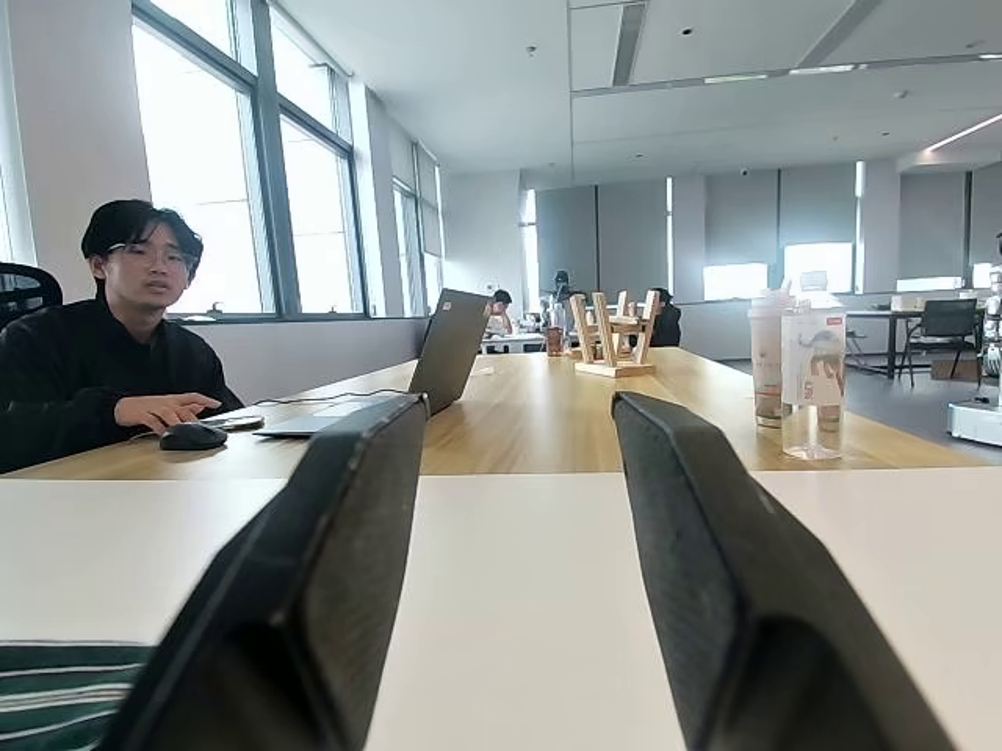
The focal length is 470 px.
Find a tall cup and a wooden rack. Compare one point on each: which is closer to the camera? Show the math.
Tall cup: pixel (769, 355), depth ~ 63.0 cm
Wooden rack: pixel (612, 337), depth ~ 133.7 cm
Comparison: 63.0 < 133.7
Answer: tall cup
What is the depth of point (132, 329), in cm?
101.2
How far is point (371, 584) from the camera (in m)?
0.072
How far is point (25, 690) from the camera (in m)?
0.232
